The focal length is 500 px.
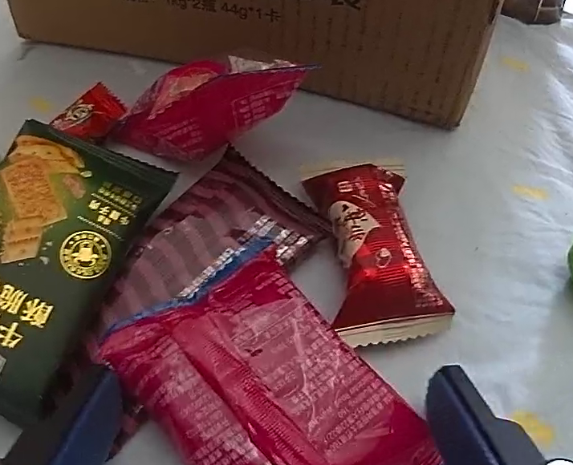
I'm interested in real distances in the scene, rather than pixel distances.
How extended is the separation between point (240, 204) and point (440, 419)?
88mm

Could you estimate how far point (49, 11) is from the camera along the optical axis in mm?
208

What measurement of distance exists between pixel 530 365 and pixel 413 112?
0.359 feet

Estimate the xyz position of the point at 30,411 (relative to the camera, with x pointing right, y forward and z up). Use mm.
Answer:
(-61, 102, -43)

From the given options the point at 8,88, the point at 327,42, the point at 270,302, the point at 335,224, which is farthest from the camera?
the point at 8,88

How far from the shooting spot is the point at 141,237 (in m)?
0.15

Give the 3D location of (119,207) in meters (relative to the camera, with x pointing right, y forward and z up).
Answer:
(-0.048, 0.135, 0.007)

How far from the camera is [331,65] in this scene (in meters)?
0.19

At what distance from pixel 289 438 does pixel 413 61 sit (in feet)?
0.45

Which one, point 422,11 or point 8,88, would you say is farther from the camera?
point 8,88

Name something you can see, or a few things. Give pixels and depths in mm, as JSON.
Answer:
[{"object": "dark green cracker pack", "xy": [35, 260], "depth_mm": 118}, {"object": "red snack pack", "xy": [276, 413], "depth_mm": 107}]

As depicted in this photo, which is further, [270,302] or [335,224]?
[335,224]

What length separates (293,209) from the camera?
0.16 m

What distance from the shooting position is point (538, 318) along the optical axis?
141 mm

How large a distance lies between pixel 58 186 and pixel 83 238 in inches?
0.71

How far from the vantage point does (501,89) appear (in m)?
0.22

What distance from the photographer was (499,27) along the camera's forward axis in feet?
0.85

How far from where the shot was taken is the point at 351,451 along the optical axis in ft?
0.34
